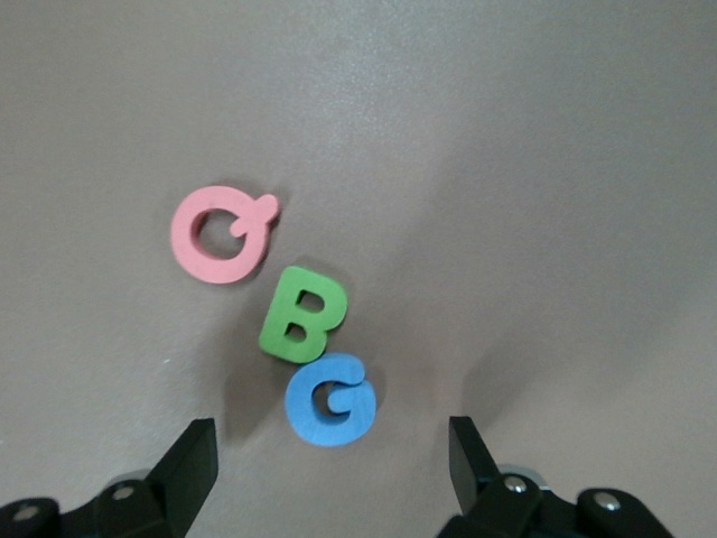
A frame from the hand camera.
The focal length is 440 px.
pixel (68, 489) distance from viewpoint = 159mm.
camera range to pixel (205, 84) = 148mm.
range to pixel (484, 257) = 152mm.
pixel (164, 35) camera depth = 147mm.
range to pixel (371, 297) = 154mm.
